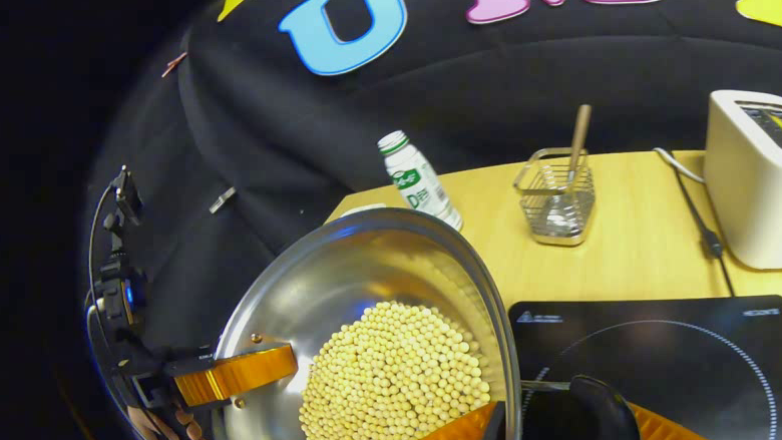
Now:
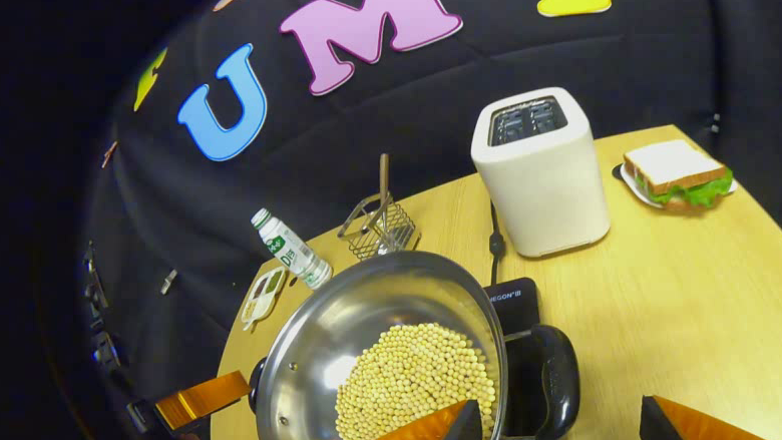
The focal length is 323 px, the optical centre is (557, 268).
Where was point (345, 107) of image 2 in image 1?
[504, 44]
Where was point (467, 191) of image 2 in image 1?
[645, 171]
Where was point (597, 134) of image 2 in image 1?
hidden
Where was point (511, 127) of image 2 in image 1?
[768, 129]
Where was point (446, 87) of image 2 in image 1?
[628, 53]
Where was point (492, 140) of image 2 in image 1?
[770, 140]
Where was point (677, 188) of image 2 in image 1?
out of view
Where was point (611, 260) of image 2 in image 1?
out of view
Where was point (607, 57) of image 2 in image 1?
out of view
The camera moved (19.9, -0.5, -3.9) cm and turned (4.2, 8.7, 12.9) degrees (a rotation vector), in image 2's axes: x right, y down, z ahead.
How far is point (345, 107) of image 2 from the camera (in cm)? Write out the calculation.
In image 1: (504, 44)
Lens distortion: too large to triangulate
Depth by eye ≈ 51.6 cm
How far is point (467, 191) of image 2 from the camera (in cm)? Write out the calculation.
In image 1: (645, 171)
Lens distortion: too large to triangulate
Depth by eye ≈ 57.2 cm
